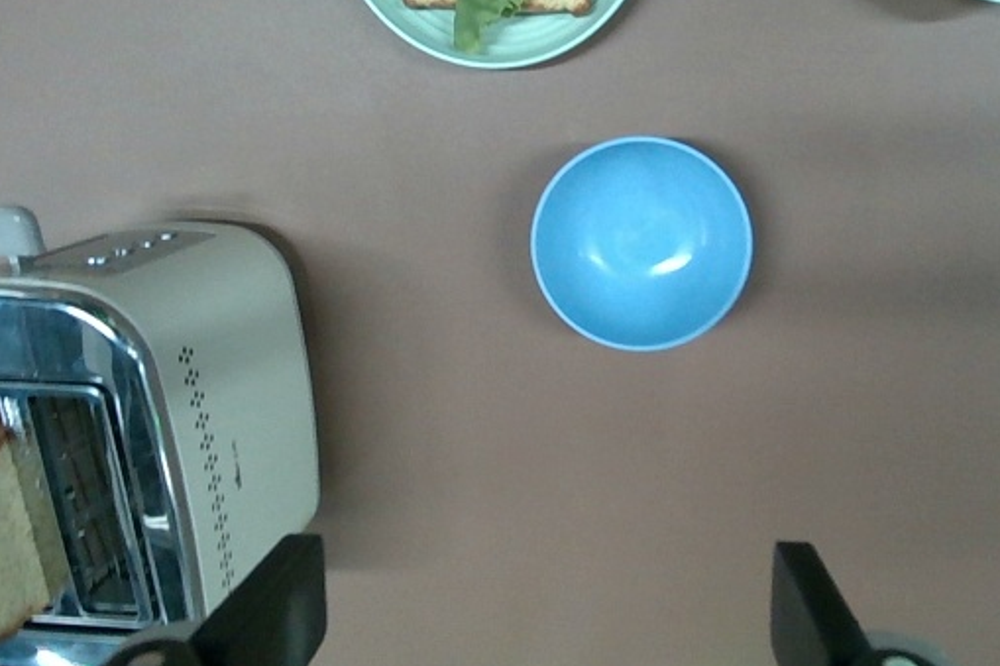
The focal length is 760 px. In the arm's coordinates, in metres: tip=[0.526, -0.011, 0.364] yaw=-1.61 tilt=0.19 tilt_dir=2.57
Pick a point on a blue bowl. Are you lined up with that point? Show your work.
Blue bowl: at (641, 232)
Going straight down, the gripper lands at: (634, 252)
Error right in the image ~ 0.005 m
Error up in the image ~ 0.014 m
Image right, in the arm's axes = (cos(yaw), sin(yaw)) = (cos(-1.61), sin(-1.61)) = (-0.039, -0.999)
Image up, in the arm's axes = (-sin(yaw), cos(yaw)) = (0.999, -0.039)
Move = error right * image right + error up * image up = 0.005 * (-0.039, -0.999) + 0.014 * (0.999, -0.039) = (0.014, -0.006) m
Target = tip + move = (0.526, -0.011) + (0.014, -0.006) = (0.540, -0.017) m
Distance to move = sqrt(0.014**2 + (-0.006)**2) = 0.015 m
Lined up (within 0.02 m)? 0.015 < 0.02, so yes
